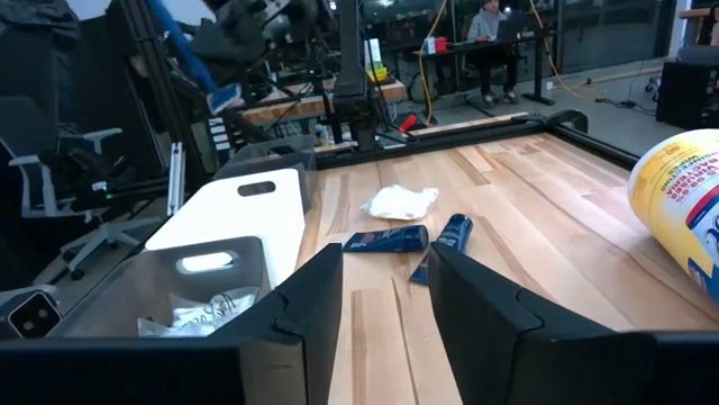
range the packet seen at column 400, row 203 to the tubes seen at column 385, row 239: 9.0 centimetres.
real length of the packet: 8.7 centimetres.
more distant of the packet / the tubes: The packet.
